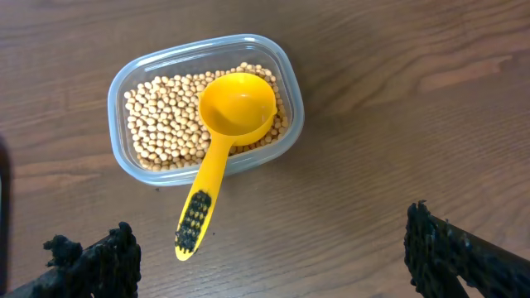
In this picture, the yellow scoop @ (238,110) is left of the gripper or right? Left.
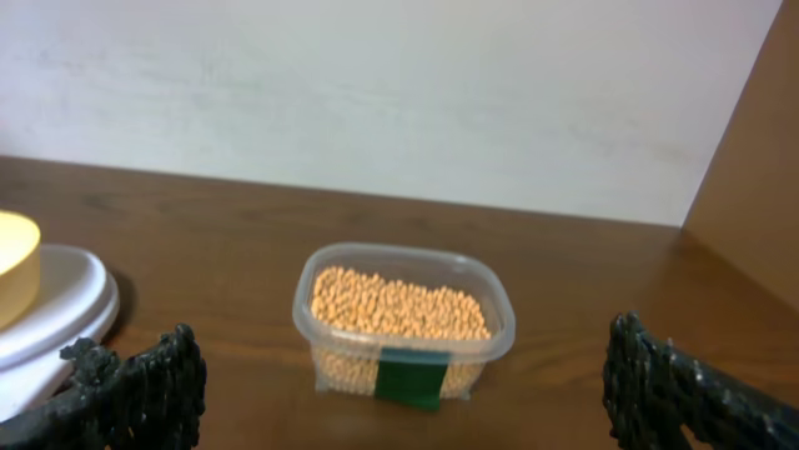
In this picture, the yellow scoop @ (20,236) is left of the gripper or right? Left.
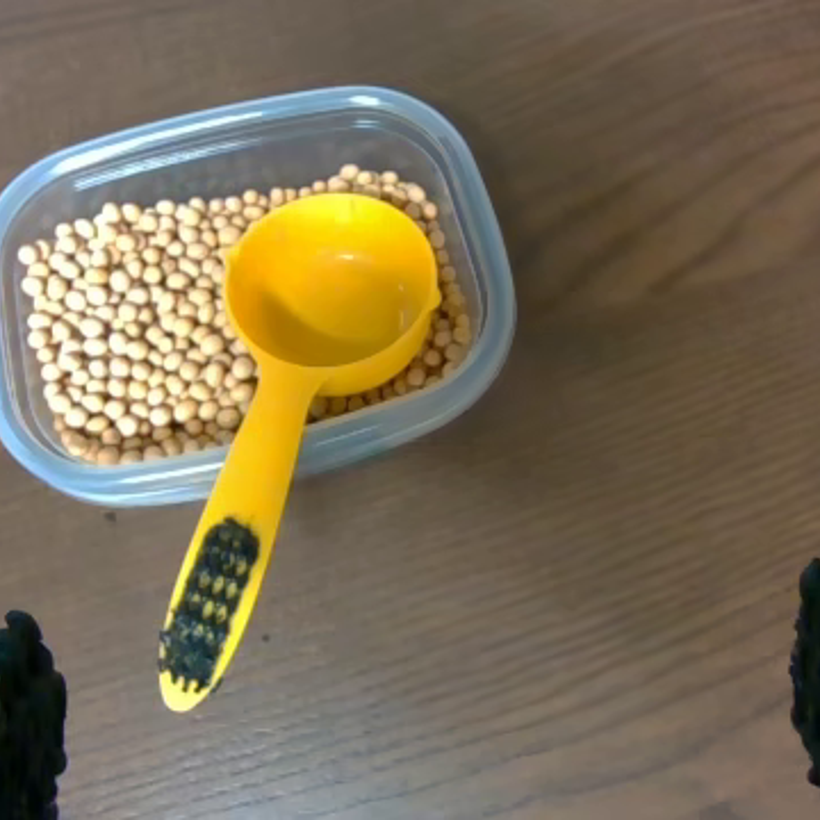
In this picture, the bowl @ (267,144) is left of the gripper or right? Left.
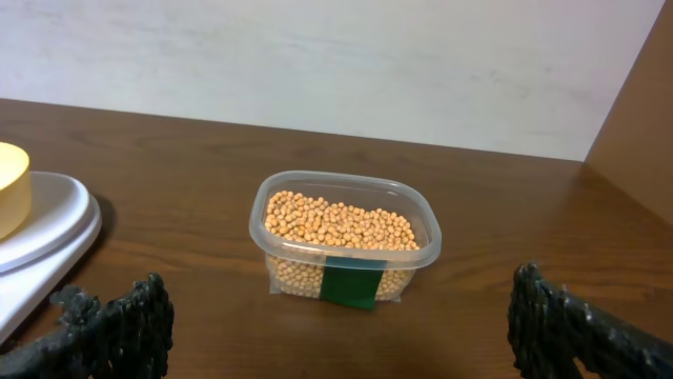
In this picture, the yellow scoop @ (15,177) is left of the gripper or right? Left.
